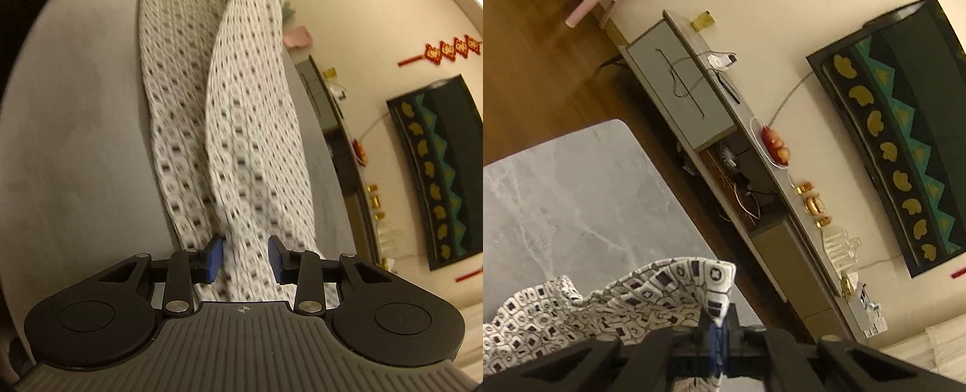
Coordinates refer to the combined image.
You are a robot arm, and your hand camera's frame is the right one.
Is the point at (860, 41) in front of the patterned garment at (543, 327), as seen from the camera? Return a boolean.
False
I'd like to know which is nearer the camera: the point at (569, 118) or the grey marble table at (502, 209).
The grey marble table at (502, 209) is closest.
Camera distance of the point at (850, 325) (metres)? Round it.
1.8 m from the camera.
